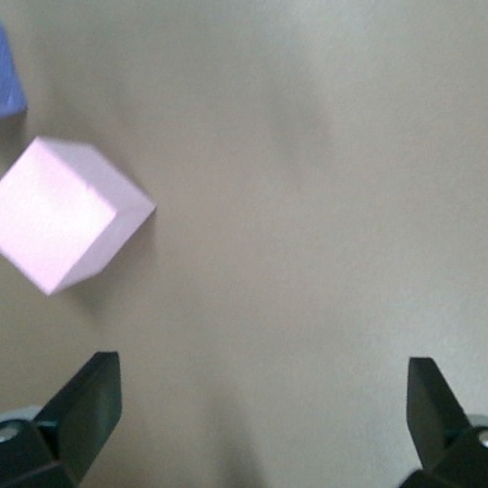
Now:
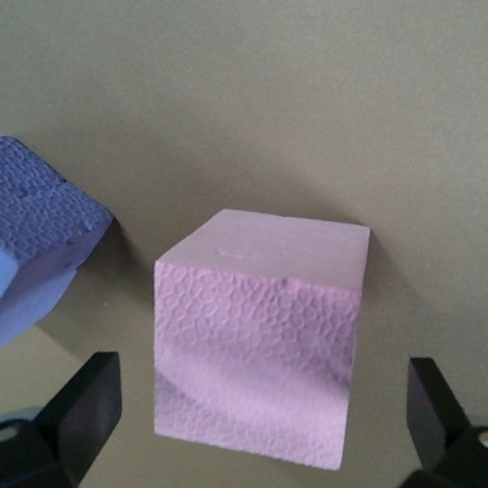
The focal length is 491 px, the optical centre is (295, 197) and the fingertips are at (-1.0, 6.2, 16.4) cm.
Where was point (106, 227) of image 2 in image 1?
[17, 110]
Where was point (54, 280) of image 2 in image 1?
out of view
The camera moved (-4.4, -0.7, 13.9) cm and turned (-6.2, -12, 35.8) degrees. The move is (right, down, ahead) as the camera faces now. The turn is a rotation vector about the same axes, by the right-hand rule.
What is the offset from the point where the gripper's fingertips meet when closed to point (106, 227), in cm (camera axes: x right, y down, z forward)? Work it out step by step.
In image 1: (17, 110)
Lens distortion: small, but the point shifts too little to triangulate reliably
Depth by eye ≈ 20.6 cm
Right of the camera = (x - centre x) * depth / focal length = (106 - 295) * 20.6 / 491 = -7.9 cm
Down from the camera = (y - centre y) * depth / focal length = (227 - 197) * 20.6 / 491 = 1.3 cm
From the fingertips = (right, down, depth) - fingertips = (-7.9, 1.3, 20.6) - (-1.0, 6.2, 16.4) = (-6.9, -4.9, 4.2) cm
Is that point where the fingertips would close? no
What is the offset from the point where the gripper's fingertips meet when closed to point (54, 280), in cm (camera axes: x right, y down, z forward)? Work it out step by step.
In image 1: out of view, so can't triangulate
Depth by eye ≈ 19.7 cm
Right of the camera = (x - centre x) * depth / focal length = (54 - 295) * 19.7 / 491 = -9.7 cm
Down from the camera = (y - centre y) * depth / focal length = (280 - 197) * 19.7 / 491 = 3.3 cm
From the fingertips = (right, down, depth) - fingertips = (-9.7, 3.3, 19.7) - (-1.0, 6.2, 16.4) = (-8.7, -2.9, 3.3) cm
Is that point where the fingertips would close? no
